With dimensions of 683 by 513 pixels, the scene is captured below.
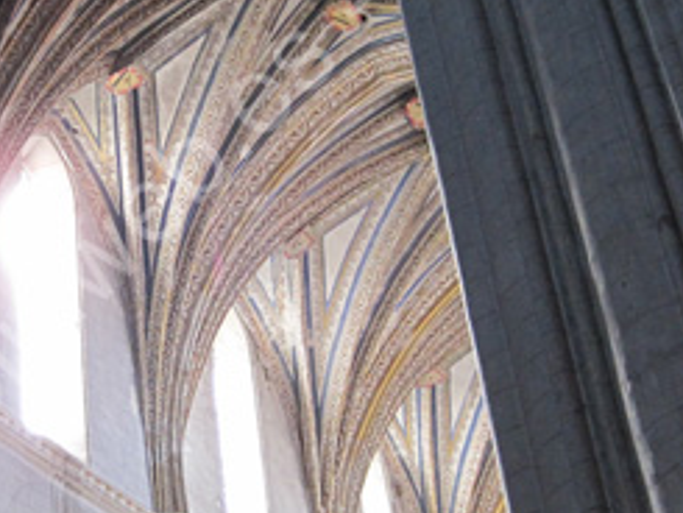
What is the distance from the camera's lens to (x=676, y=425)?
19.3 feet

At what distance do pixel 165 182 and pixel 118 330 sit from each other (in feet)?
5.77

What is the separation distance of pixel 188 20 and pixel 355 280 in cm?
492

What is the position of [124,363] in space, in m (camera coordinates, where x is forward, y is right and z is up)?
(17.72, -2.29, -1.13)

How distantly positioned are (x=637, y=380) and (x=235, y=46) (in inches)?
497

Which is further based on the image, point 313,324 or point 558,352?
point 313,324

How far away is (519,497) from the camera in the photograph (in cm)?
642

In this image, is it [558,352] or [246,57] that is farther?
[246,57]

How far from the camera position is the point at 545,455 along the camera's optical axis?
6.40 m

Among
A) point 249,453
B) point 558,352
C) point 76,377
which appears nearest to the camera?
point 558,352

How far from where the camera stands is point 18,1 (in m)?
15.4

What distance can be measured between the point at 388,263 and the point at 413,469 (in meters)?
4.04

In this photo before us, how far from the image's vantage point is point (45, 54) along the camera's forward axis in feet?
52.1

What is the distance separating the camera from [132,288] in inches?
720

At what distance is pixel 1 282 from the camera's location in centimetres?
1623

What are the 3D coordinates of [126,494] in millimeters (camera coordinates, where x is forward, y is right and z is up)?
(16607, -2116, -2359)

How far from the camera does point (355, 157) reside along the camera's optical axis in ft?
66.5

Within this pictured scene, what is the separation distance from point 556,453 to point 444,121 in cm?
176

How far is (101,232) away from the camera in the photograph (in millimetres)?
18197

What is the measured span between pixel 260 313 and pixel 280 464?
6.27 feet

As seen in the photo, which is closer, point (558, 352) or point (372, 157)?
point (558, 352)

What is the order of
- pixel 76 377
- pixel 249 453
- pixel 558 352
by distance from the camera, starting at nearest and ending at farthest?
pixel 558 352, pixel 76 377, pixel 249 453

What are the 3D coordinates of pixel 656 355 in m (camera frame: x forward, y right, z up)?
(6.07, 1.09, -0.35)
